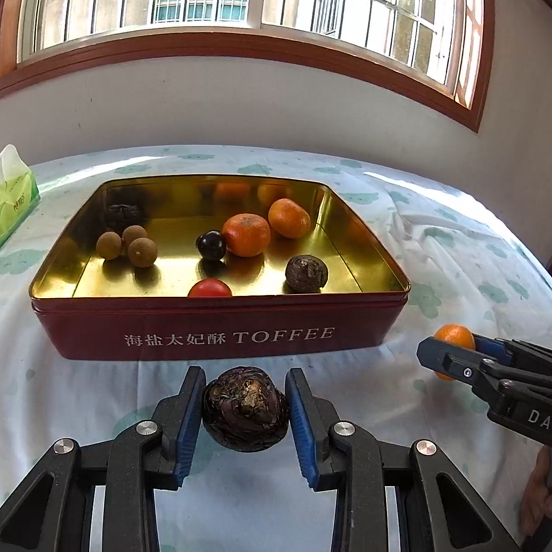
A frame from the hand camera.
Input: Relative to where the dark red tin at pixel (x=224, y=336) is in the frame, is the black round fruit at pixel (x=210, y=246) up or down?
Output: up
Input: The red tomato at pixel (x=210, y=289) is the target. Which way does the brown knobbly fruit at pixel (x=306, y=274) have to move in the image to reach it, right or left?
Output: left
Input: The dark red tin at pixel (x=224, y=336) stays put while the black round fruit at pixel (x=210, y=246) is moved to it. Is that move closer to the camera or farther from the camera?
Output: closer
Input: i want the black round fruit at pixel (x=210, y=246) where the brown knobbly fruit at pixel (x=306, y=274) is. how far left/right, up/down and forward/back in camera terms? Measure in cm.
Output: right by 7.4, down by 2.4, back by 1.4
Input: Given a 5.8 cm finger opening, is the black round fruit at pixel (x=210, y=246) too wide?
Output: No
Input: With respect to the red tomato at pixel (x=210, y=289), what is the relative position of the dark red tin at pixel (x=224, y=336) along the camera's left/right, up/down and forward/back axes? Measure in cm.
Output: right by 1.0, down by 2.6, back by 2.2
